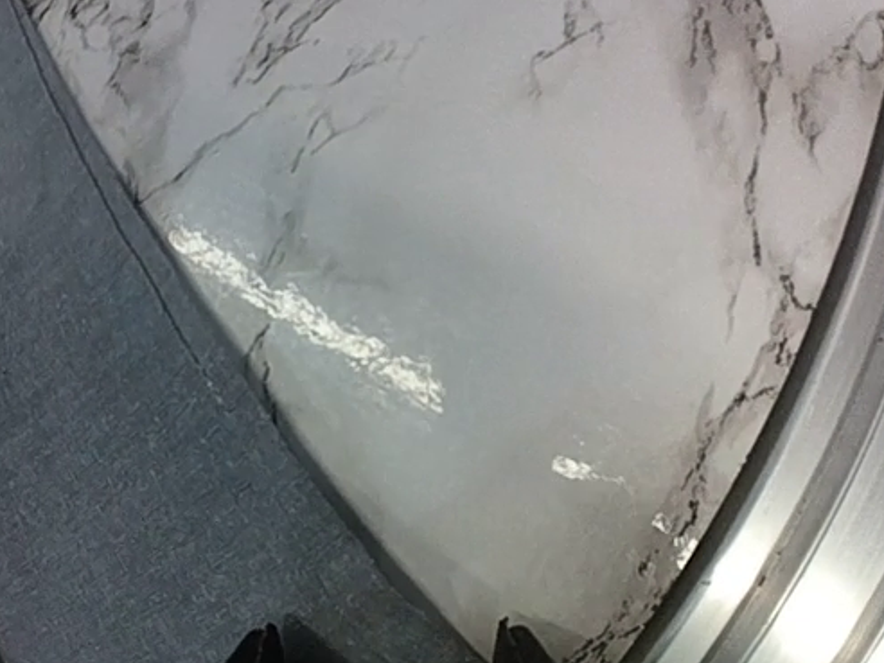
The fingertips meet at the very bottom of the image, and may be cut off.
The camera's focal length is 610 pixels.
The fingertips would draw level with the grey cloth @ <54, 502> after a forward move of 25 millimeters.
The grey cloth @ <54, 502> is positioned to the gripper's left.
